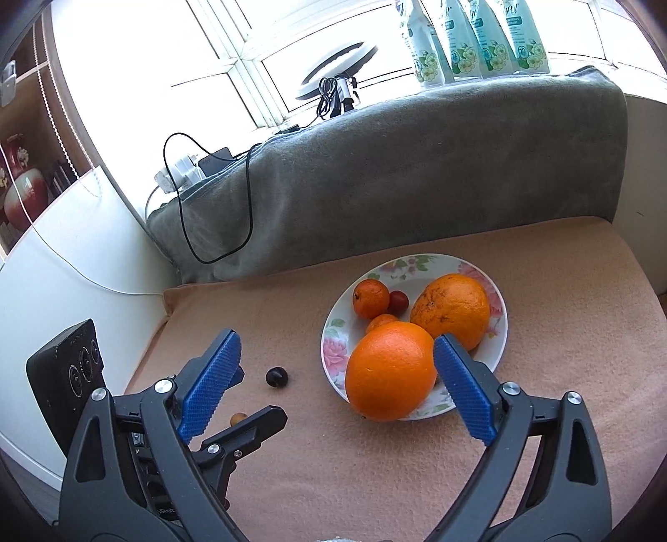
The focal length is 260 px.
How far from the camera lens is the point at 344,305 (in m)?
0.280

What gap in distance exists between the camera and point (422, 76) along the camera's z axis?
12.39 inches

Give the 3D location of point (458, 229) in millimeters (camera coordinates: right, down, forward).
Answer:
(152, -42, 288)

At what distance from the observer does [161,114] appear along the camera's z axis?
19.00 inches

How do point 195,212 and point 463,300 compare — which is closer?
point 463,300

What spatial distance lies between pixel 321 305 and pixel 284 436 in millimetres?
171

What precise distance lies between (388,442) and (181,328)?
443 millimetres

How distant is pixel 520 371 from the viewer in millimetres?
162

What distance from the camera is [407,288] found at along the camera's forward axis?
0.907 ft

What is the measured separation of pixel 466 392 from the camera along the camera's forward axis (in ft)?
0.235

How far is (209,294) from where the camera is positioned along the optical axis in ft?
1.566

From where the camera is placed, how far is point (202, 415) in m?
0.068

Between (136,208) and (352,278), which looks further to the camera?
(136,208)

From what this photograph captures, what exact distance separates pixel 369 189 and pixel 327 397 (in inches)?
8.79

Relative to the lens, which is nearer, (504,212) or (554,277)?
(554,277)

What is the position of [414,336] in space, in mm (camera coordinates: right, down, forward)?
(52, 48, 160)

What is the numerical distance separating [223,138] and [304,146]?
0.735 metres

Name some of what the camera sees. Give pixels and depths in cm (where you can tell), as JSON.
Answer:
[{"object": "dark plum", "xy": [277, 376], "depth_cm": 25.7}, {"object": "flowered plate", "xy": [334, 333], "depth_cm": 25.9}, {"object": "grey blanket", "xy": [417, 167], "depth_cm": 24.5}, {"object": "big orange", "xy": [391, 371], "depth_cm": 14.5}, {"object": "small tan fruit", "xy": [238, 418]}, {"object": "peach blanket", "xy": [334, 467], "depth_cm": 17.0}]
